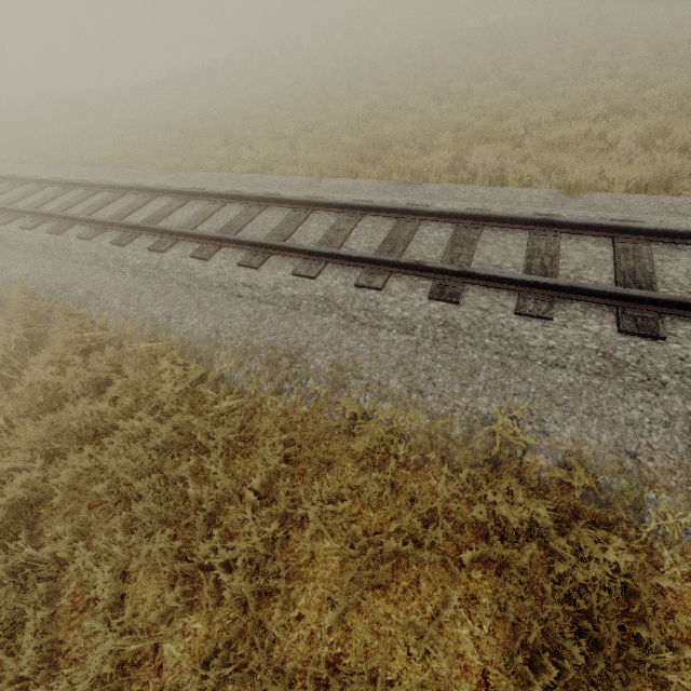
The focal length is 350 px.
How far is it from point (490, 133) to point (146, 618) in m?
11.5

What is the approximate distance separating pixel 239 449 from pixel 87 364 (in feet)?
11.2

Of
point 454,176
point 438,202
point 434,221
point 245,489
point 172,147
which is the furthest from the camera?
point 172,147

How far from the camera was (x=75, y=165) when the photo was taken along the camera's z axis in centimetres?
1209

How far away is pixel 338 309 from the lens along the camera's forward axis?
490 cm

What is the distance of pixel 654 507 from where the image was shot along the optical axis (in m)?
3.01

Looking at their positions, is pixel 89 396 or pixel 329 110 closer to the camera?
pixel 89 396

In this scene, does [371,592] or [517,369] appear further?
[517,369]

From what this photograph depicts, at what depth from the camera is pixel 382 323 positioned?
463cm

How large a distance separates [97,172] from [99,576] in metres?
12.1

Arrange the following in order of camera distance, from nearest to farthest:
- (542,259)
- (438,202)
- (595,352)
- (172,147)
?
(595,352) → (542,259) → (438,202) → (172,147)

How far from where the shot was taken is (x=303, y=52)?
2180 cm

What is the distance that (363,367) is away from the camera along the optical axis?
4.23 meters

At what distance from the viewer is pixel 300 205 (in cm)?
688

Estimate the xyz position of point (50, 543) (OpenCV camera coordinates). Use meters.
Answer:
(-3.27, 2.19, 3.82)

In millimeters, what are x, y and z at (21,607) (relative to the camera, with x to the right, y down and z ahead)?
(-3021, 2438, 3217)

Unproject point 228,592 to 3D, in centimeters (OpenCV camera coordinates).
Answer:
(-97, 205, 287)

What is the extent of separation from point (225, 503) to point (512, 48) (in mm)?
21190

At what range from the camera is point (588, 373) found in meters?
3.75

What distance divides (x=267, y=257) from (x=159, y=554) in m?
4.32

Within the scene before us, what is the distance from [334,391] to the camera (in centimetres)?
419

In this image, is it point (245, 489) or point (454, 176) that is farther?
point (454, 176)
